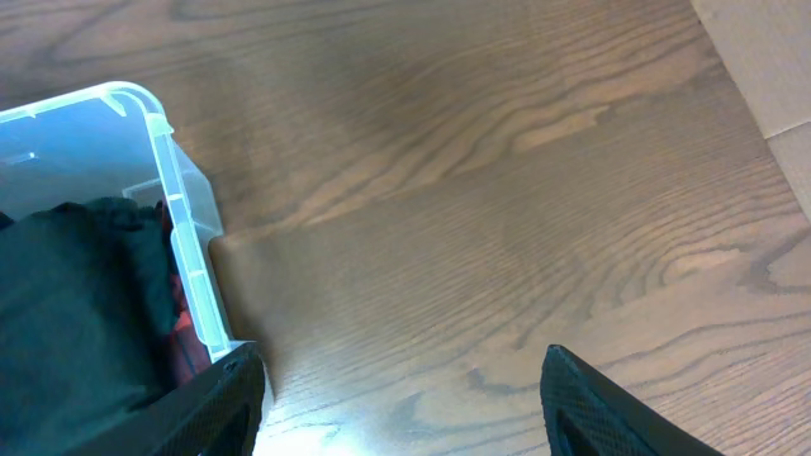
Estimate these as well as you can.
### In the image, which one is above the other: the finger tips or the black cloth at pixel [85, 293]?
the black cloth at pixel [85, 293]

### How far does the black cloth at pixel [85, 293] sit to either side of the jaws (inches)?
7.9 to the left

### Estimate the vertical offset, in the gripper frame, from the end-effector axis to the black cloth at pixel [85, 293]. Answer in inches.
2.9 down

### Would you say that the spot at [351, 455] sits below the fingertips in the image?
yes

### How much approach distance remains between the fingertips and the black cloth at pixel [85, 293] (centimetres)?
14.4

